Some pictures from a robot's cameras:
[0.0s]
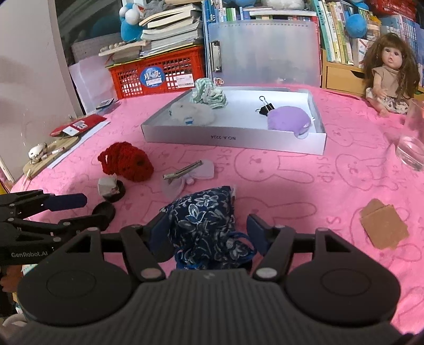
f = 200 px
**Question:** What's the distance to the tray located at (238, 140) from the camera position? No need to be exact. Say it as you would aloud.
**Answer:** Twenty-nine centimetres

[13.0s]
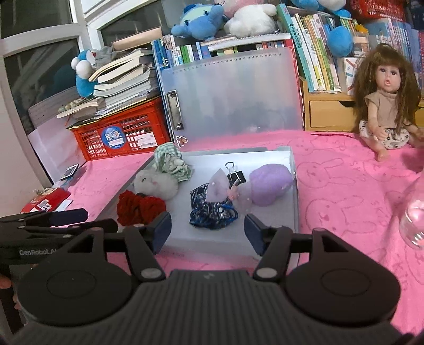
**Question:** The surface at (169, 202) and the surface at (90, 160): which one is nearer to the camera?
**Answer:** The surface at (169, 202)

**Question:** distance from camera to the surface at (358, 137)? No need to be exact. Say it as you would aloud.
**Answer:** Thirty-seven centimetres

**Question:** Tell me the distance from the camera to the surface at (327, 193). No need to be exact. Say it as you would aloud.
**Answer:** Twenty-seven centimetres

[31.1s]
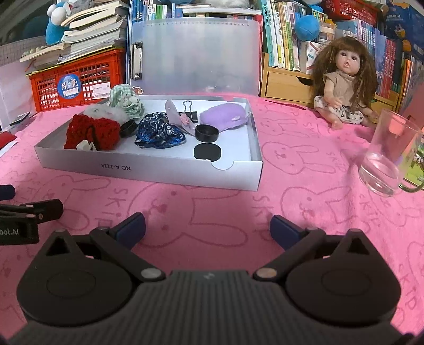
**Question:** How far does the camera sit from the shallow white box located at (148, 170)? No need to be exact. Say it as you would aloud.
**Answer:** Nineteen centimetres

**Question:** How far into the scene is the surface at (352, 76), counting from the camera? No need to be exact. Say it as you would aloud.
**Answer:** Thirty-five centimetres

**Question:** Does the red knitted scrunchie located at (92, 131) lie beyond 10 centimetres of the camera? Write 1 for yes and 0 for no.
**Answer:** 1

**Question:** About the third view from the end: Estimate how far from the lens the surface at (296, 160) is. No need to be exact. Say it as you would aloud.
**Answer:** Twenty-five centimetres

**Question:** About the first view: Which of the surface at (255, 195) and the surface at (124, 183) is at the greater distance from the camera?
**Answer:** The surface at (124, 183)

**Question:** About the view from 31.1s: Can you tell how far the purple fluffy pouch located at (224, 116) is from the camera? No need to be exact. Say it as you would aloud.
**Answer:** Twenty-eight centimetres

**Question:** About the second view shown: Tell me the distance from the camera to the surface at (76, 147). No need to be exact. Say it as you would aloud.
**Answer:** Sixty-two centimetres

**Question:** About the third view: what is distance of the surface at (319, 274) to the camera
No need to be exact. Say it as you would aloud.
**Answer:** Five centimetres

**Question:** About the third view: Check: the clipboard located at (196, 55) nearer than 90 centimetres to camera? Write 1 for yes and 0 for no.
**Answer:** 1

